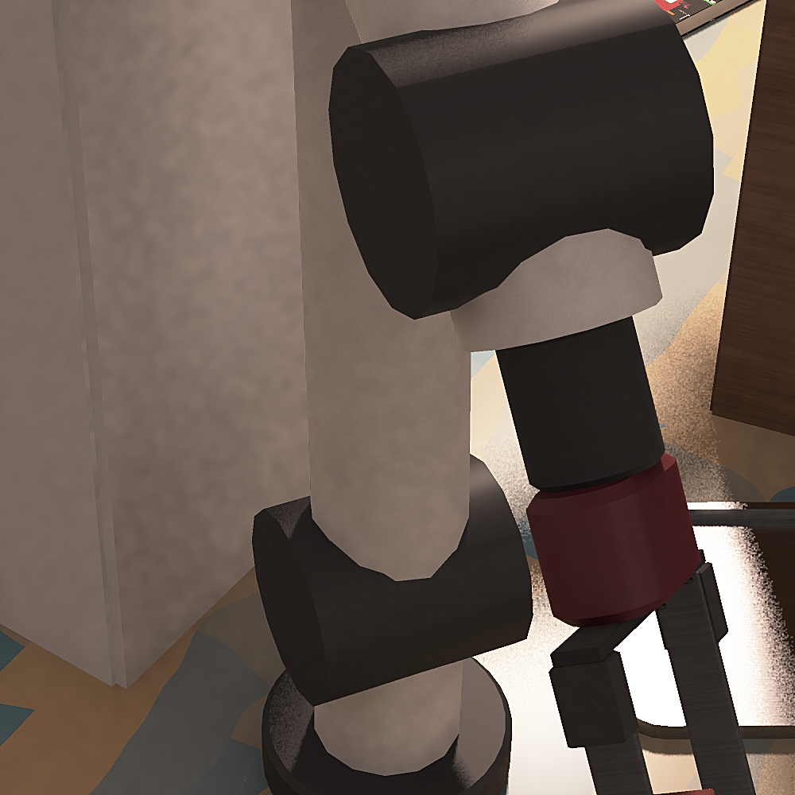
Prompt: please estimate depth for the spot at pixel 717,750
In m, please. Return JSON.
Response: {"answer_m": 1.04}

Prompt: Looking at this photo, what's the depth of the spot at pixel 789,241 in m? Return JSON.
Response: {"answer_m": 1.51}

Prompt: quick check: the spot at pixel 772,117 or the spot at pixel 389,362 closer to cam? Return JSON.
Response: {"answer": "spot at pixel 389,362"}

